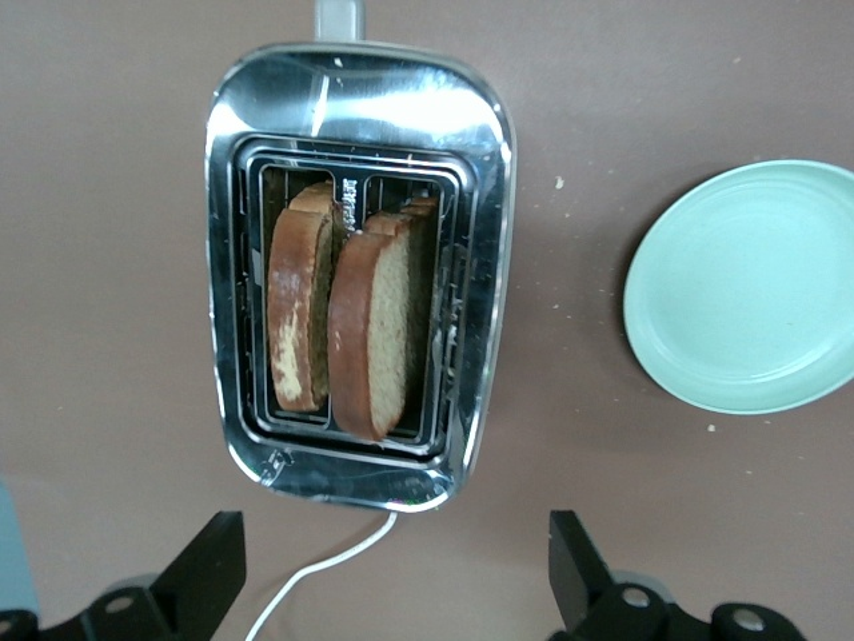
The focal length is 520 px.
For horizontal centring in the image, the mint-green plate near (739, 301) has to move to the left.
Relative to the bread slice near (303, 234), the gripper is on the right.
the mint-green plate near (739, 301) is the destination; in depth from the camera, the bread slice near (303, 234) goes farther
